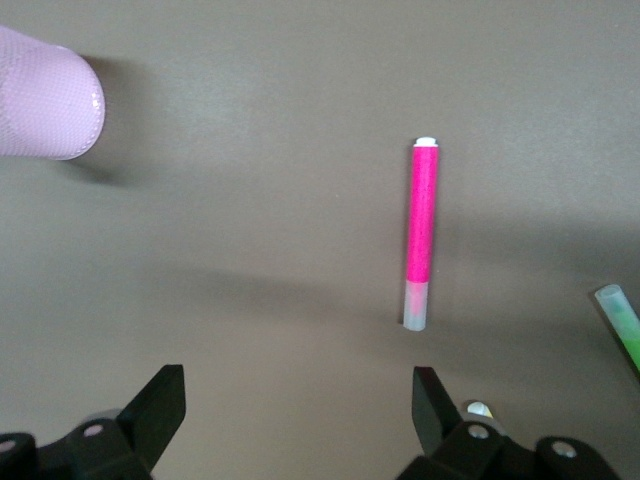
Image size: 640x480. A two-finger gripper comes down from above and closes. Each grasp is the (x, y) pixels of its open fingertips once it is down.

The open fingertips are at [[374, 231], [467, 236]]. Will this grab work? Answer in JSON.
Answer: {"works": true}

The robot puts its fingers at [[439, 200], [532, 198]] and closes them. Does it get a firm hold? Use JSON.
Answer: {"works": false, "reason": "misses"}

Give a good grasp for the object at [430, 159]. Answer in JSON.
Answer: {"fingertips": [[392, 236], [448, 238]]}

